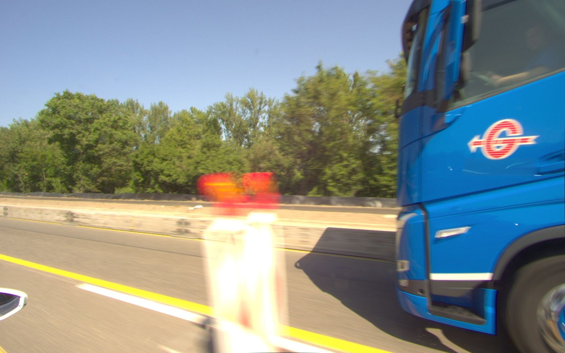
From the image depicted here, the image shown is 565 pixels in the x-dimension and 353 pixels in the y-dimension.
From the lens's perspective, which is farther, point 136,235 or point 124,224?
point 124,224

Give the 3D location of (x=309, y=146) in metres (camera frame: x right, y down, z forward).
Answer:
(1.63, -2.06, 17.58)

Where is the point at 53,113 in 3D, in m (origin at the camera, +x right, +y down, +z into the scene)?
(-22.29, -6.45, 28.11)

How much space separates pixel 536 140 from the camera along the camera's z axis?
204 centimetres

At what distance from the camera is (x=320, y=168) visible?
57.0 ft

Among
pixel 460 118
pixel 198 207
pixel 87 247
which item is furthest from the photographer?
pixel 198 207

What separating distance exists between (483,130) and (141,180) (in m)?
25.5

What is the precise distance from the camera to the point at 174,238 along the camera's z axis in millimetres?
7991

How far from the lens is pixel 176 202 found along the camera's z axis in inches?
736

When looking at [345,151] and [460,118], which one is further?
[345,151]

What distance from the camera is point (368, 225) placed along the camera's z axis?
31.8 feet

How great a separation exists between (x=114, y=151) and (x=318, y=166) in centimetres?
2302

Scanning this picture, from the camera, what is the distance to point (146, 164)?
76.1 feet

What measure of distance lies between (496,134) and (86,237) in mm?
9461

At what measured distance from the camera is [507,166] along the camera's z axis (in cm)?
219

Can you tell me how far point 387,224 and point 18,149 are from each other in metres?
45.3

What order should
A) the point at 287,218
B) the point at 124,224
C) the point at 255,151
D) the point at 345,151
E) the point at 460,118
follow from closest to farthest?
the point at 460,118
the point at 124,224
the point at 287,218
the point at 345,151
the point at 255,151

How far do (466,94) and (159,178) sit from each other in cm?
2397

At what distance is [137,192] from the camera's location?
25.9 metres

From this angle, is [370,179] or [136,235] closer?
[136,235]

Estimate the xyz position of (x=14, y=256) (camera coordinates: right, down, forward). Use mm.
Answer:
(-5722, 1518, 6152)

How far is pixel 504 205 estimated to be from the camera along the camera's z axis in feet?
7.25

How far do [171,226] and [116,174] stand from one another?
30638 mm
